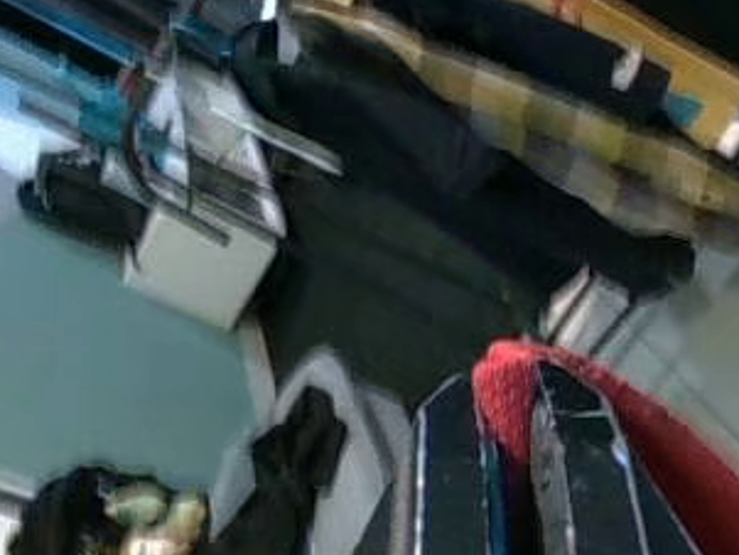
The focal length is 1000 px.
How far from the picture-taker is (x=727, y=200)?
3.946ft

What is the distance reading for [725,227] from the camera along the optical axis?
121.7cm

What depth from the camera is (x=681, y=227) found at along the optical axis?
120.4cm

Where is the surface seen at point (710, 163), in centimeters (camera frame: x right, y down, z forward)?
(42.2, -14.2, 120.2)

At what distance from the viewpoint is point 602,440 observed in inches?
3.18

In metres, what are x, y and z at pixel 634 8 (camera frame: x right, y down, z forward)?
(0.308, -0.313, 1.131)

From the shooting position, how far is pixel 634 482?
7.6cm

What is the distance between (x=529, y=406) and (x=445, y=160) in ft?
3.504

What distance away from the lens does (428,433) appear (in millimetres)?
85

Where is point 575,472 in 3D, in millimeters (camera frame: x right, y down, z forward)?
(16, 15, 77)

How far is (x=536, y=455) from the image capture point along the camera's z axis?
84 mm

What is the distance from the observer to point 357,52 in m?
1.125

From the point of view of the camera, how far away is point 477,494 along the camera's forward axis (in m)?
0.078
